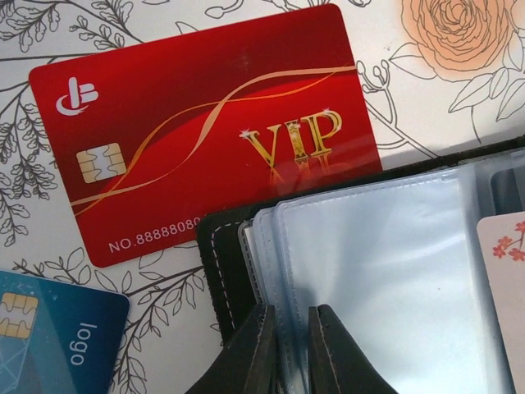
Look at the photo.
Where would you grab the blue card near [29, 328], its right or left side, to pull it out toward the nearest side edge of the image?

Left.

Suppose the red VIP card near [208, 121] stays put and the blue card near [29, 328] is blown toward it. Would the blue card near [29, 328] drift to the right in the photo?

Yes.

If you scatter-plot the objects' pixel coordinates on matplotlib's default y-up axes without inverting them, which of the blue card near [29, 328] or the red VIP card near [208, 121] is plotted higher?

The blue card.

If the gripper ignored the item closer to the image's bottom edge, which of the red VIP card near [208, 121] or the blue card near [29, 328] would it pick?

The red VIP card.

